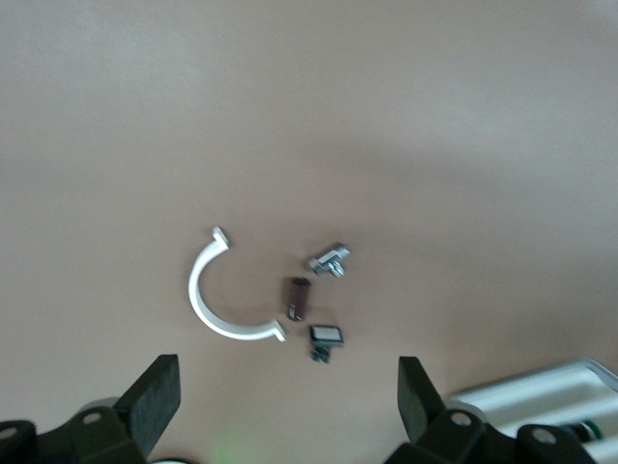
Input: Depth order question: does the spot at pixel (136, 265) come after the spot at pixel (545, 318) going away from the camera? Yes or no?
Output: No.
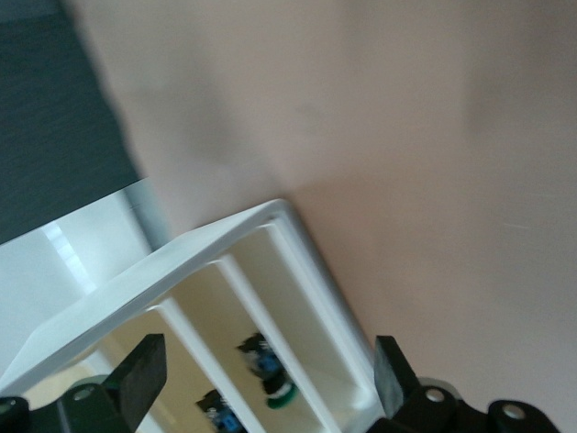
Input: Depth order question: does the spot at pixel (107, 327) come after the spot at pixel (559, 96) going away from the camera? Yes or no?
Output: Yes.
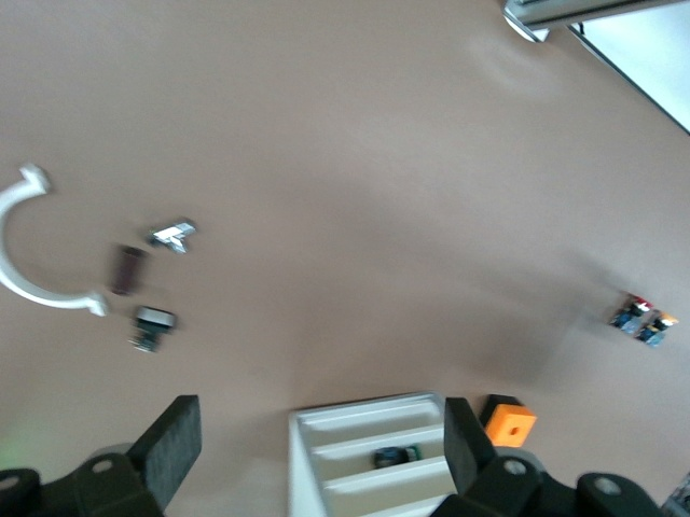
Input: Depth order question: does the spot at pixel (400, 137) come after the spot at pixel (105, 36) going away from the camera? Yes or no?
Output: Yes.
